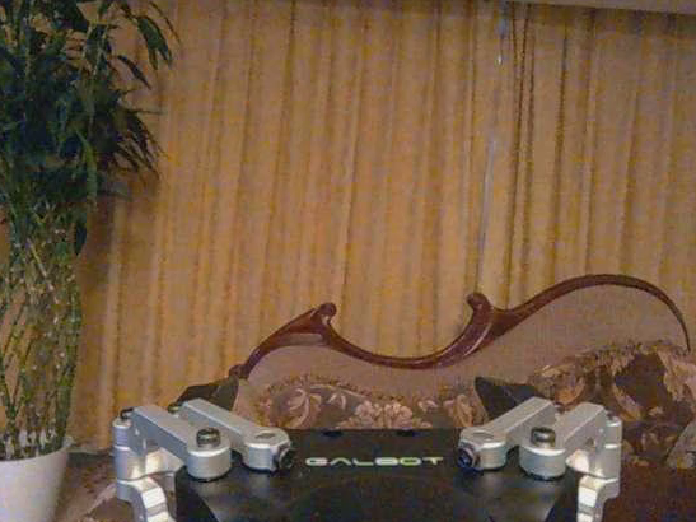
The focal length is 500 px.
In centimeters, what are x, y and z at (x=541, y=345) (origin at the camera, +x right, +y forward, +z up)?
(69.8, 182.3, -30.7)

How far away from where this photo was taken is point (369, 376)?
1.790m

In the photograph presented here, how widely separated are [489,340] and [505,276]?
1.961 feet

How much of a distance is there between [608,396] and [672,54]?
1.836 m

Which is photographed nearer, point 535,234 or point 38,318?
point 38,318

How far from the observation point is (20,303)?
1751 millimetres

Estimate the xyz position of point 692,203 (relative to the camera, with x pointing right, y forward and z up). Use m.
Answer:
(1.668, 2.461, 0.280)

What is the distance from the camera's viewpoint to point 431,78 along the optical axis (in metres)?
2.401

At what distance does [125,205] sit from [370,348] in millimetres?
1344

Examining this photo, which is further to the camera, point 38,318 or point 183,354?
point 183,354

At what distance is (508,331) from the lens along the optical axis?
74.32 inches

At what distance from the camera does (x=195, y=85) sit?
7.761ft

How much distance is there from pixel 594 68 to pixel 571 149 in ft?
1.350

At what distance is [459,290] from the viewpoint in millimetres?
2385

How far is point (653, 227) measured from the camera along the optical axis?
8.049 ft

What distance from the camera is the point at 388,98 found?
2395 millimetres

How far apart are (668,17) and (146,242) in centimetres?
273.7

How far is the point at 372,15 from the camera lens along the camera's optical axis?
2.397 metres

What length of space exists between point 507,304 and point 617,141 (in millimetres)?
959

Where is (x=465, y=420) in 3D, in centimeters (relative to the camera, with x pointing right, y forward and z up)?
(37.7, 161.9, -51.7)
